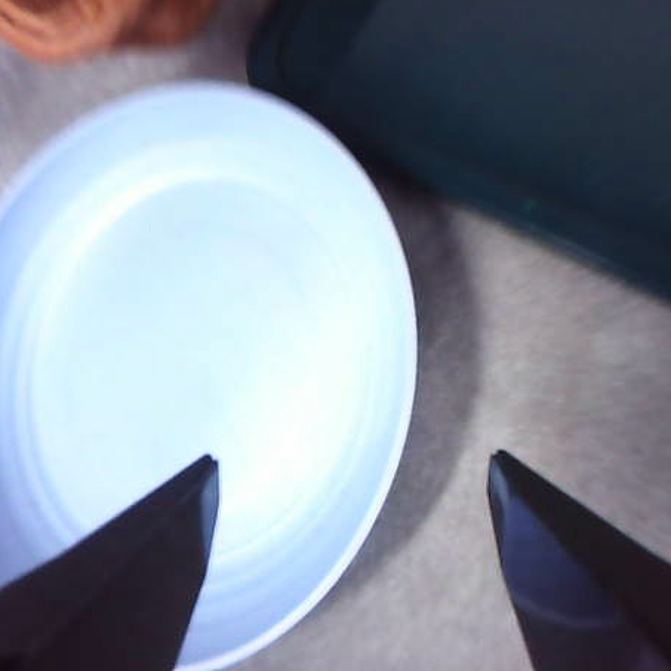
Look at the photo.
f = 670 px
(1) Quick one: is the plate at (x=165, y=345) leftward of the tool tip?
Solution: yes
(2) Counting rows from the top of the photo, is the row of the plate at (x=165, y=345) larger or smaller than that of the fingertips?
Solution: The row number is smaller for the plate at (x=165, y=345).
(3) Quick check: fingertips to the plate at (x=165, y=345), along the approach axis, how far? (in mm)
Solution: Something like 135 mm.
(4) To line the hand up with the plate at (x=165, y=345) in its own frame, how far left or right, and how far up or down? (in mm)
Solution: The gripper should go 74 mm left and 34 mm down.
